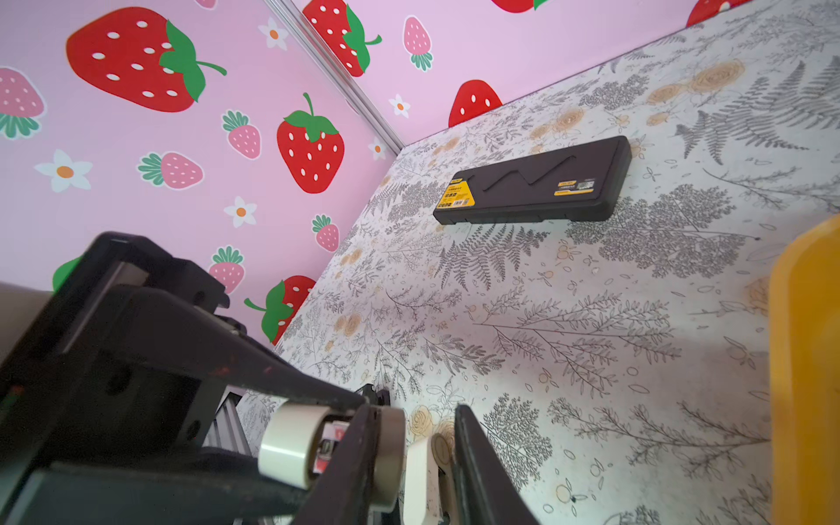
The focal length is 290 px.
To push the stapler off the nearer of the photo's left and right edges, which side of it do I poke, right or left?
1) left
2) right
2) right

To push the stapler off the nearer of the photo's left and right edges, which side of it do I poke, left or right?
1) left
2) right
2) right

